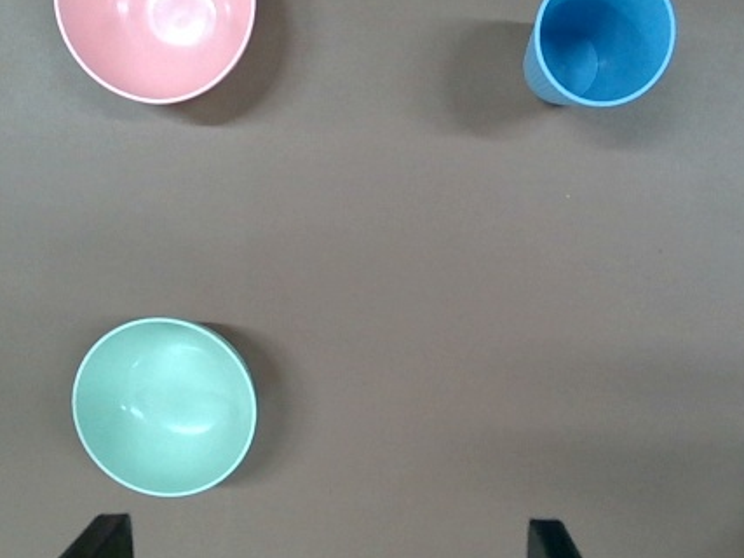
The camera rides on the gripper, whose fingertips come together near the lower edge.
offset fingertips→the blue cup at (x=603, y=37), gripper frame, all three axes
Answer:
right: 17.0 centimetres, up: 19.9 centimetres, forward: 33.1 centimetres
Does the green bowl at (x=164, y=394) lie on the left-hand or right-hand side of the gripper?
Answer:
left
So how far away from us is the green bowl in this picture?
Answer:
53.5 centimetres
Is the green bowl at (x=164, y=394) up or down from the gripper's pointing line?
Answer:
down
